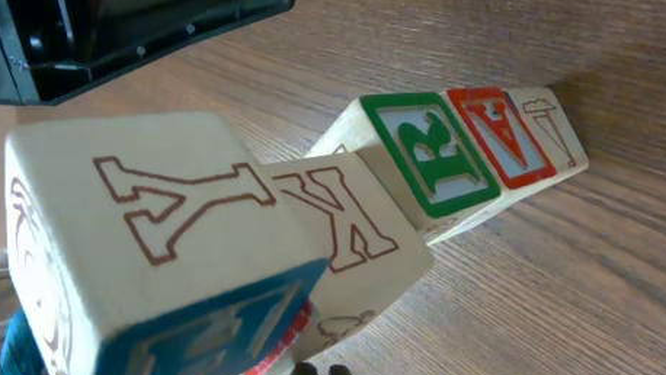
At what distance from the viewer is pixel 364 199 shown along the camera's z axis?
9.0 cm

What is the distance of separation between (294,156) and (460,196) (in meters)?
0.16

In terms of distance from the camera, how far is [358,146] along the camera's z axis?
0.329 ft

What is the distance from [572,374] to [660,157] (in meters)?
0.08

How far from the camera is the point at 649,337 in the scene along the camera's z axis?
14.6 cm

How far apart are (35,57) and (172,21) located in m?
0.04

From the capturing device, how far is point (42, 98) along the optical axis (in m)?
0.13

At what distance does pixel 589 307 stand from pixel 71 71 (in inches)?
6.89

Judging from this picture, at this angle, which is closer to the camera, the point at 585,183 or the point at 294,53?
the point at 585,183

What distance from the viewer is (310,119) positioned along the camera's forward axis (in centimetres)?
24.0

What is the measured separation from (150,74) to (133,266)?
1.118 feet

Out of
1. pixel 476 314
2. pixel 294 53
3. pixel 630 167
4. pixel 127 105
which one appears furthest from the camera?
pixel 127 105

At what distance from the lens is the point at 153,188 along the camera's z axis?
0.198 feet

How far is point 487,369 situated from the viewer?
0.616ft

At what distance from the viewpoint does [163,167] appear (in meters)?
0.06

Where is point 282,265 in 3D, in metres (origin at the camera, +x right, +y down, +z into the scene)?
(-0.007, 0.010, 0.062)

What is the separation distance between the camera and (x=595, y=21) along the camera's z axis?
14.5 cm

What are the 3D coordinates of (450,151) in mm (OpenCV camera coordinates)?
(26, -8, 107)

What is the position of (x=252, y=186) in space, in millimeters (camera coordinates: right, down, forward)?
(-12, 0, 68)

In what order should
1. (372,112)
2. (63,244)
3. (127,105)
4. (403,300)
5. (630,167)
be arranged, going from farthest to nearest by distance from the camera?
(127,105)
(403,300)
(630,167)
(372,112)
(63,244)

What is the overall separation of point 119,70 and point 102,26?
1.3 cm

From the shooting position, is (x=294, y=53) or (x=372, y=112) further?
(x=294, y=53)

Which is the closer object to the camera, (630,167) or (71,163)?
(71,163)
